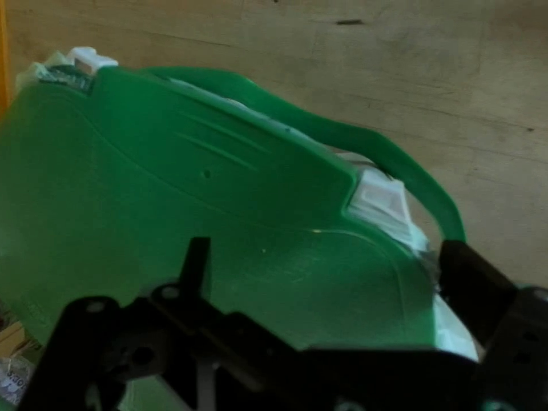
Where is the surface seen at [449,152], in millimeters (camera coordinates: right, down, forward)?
(147, -45, 365)

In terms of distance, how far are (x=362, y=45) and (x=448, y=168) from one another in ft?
0.417

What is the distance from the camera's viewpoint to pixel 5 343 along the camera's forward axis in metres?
0.425

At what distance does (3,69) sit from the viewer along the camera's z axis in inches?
63.71

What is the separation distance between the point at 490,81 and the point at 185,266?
31.0cm

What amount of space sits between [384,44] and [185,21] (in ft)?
0.601

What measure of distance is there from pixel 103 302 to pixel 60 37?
0.432 m

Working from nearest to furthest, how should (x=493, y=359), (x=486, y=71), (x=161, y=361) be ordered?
1. (x=493, y=359)
2. (x=161, y=361)
3. (x=486, y=71)

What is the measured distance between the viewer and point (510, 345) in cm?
9.1

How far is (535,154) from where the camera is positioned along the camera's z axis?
34.8 cm

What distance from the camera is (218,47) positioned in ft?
1.285

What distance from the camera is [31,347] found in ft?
1.334

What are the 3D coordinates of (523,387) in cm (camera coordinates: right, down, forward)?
(4.4, 3.2, 7.7)

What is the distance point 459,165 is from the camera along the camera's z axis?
366 mm

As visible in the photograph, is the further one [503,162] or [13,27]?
[13,27]

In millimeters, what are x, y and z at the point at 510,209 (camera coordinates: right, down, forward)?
(196, 3, 366)

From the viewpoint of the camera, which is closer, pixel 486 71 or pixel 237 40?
pixel 486 71

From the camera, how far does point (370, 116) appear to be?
14.71 inches

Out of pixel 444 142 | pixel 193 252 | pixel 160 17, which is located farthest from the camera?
pixel 160 17

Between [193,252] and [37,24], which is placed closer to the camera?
[193,252]

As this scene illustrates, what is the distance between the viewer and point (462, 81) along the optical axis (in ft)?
1.136

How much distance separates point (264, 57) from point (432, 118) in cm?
15.5

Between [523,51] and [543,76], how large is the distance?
0.97 inches
